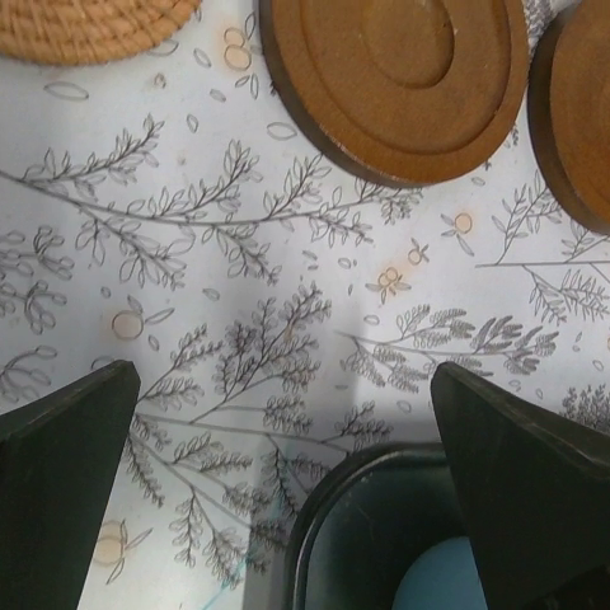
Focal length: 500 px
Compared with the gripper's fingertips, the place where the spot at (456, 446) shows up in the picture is lower.
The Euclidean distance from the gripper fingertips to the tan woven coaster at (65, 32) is 113 mm.
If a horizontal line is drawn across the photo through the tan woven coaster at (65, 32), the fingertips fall below it.
